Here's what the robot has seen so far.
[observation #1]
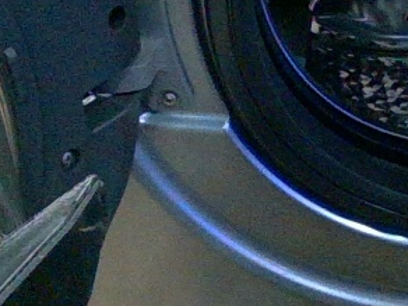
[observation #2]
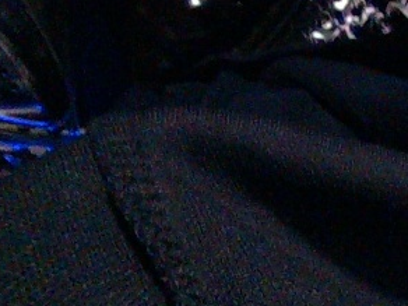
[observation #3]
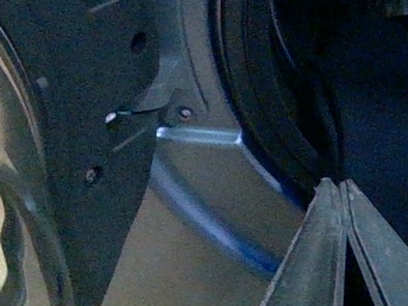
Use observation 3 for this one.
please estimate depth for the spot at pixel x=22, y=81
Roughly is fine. approx. 9 inches
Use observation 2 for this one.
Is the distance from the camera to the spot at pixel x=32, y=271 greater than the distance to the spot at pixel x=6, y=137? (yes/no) no
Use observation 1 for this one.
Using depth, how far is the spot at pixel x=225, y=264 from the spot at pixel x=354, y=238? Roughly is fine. approx. 4 inches
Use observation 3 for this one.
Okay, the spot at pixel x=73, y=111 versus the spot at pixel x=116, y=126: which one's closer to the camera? the spot at pixel x=73, y=111
